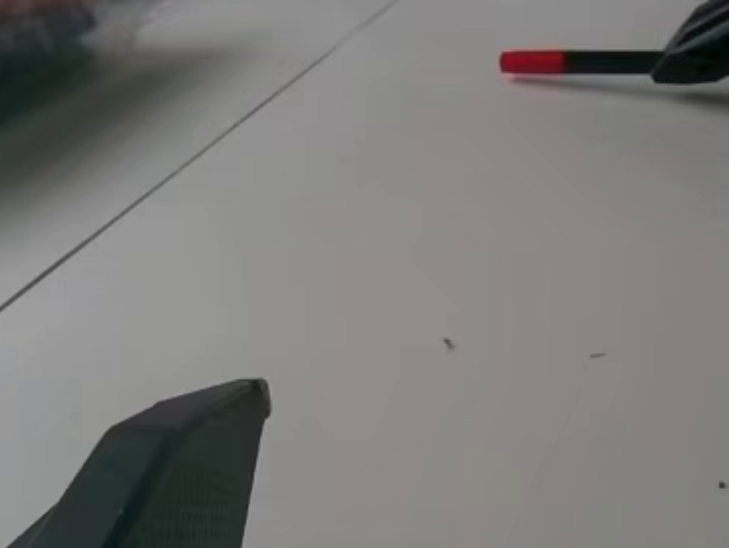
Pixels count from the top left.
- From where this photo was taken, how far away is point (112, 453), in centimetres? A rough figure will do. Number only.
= 8
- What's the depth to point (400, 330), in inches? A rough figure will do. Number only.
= 9
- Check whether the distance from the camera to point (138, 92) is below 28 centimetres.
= Nope
